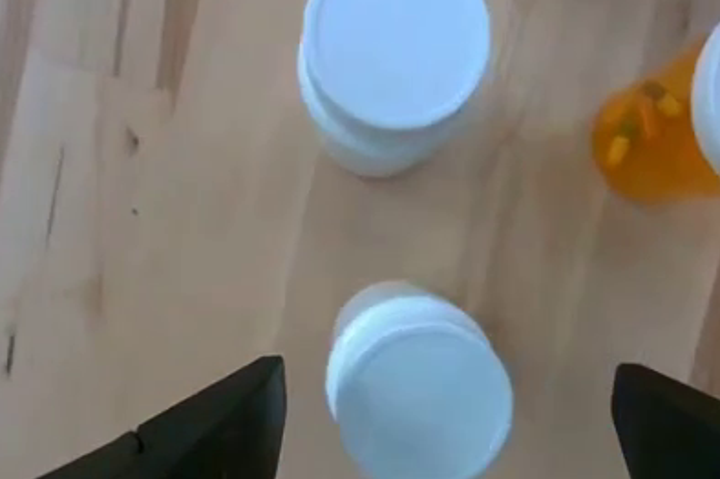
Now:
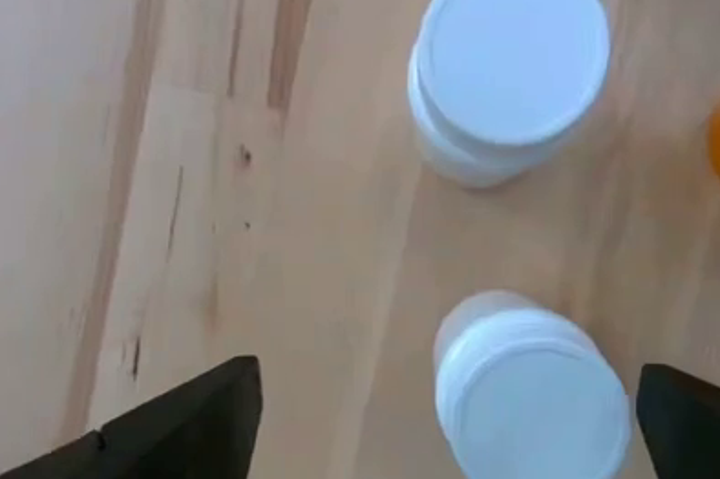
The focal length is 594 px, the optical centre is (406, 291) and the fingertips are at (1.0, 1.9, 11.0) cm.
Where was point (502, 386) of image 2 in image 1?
[392, 369]
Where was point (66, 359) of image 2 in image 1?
out of view
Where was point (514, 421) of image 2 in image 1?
[402, 404]
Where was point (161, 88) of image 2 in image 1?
[39, 64]
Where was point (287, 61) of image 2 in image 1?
[178, 40]
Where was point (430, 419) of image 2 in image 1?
[322, 408]
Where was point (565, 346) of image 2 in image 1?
[452, 330]
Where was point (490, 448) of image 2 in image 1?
[382, 432]
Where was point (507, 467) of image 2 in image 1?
[398, 450]
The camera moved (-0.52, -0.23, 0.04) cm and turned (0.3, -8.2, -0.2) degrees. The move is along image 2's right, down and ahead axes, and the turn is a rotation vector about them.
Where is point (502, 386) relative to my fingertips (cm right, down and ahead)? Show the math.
Match in image 1: (392, 369)
Lens distortion: small
Without the rotation = (392, 369) rotated by (-0.3, 8.2, 0.2) degrees = (477, 373)
Shift in x = 477 − 502 = -25 px
Pixels from centre = 477 − 406 = 71 px
Depth = (focal length × move right − pixels from centre × move ahead) ÷ shift = (594 × (-0.52) − 71 × 0.04) ÷ (-25) = (-308.88 − 2.84) ÷ (-25) = -311.72 ÷ (-25) = 12.5 cm
Right of the camera = (x − centre x) × depth ÷ focal length = (502 − 406) × 12.5 ÷ 594 = 2.0 cm
Down from the camera = (y − centre y) × depth ÷ focal length = (386 − 291) × 12.5 ÷ 594 = 2.0 cm
Offset = (right, down, depth) − fingertips = (2.0, 2.0, 12.5) − (1.0, 1.9, 11.0) = (1.0, 0.1, 1.5) cm
Is that point where the fingertips would close? maybe
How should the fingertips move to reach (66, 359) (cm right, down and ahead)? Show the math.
Match in image 1: out of view, so can't triangulate
Depth ≈ 19.0 cm
Right of the camera = (x − centre x) × depth ÷ focal length = (66 − 406) × 19.0 ÷ 594 = -10.9 cm
Down from the camera = (y − centre y) × depth ÷ focal length = (359 − 291) × 19.0 ÷ 594 = 2.2 cm
Offset = (right, down, depth) − fingertips = (-10.9, 2.2, 19.0) − (1.0, 1.9, 11.0) = (-11.9, 0.3, 8.0) cm
Is that point where the fingertips would close? no
